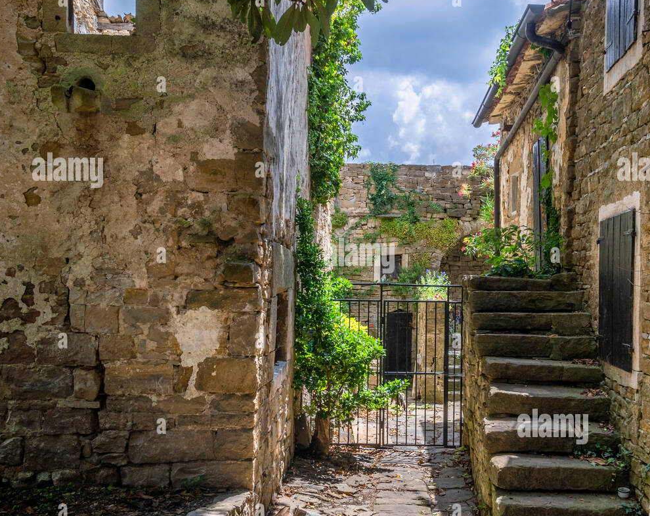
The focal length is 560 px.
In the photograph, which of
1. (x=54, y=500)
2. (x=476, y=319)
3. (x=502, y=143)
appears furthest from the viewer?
(x=502, y=143)

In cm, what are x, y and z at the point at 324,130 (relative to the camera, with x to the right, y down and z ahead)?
(0, -165, 742)

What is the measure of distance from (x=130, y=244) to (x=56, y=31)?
1487 mm

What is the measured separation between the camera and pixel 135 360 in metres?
3.81

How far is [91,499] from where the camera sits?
11.7 ft

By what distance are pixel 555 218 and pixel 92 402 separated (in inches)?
208

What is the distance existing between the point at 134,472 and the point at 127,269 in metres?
1.35

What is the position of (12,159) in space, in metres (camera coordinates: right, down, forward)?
(-2.06, -0.64, 3.88)

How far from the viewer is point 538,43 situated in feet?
21.2

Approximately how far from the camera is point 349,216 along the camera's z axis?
1498 cm

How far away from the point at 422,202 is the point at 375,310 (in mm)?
3166

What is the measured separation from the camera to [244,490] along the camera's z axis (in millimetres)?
3707

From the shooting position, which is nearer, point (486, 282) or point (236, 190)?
point (236, 190)

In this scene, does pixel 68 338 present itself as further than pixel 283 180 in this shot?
No

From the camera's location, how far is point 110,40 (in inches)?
155

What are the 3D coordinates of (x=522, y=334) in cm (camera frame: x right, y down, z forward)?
(197, 77, 547)

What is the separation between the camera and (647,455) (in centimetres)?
387

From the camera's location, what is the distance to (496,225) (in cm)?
1092

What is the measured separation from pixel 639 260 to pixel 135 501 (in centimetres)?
392

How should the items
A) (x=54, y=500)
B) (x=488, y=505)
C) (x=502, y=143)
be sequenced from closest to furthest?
1. (x=54, y=500)
2. (x=488, y=505)
3. (x=502, y=143)

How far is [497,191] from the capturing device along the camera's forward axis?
10833 millimetres

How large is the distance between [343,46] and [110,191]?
4555 mm

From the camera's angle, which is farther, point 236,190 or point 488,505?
point 488,505
